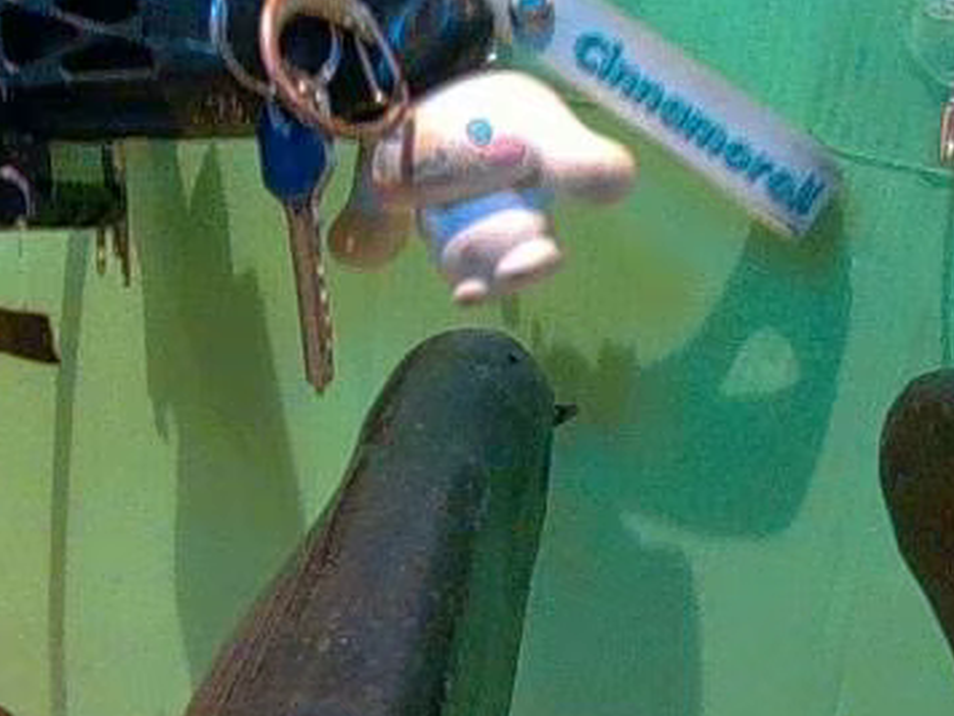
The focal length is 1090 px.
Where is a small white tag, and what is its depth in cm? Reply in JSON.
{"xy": [601, 54], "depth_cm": 17.8}
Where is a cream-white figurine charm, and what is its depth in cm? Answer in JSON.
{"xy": [483, 154], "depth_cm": 16.8}
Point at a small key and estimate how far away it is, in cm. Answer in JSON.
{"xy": [293, 154], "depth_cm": 16.6}
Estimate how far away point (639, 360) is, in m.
0.215
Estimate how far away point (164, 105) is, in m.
0.172
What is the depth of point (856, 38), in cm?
17.9
